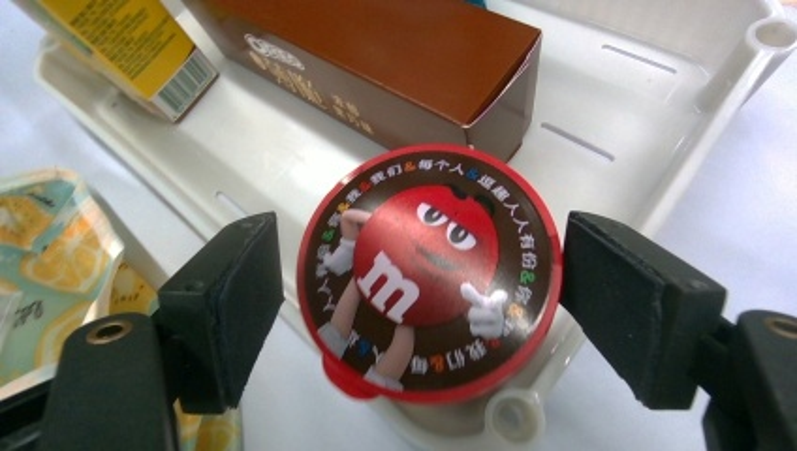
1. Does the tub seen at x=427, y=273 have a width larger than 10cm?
no
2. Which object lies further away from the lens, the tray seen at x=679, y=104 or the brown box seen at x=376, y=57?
The tray is deeper.
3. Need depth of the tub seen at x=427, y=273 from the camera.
About 0.084m.
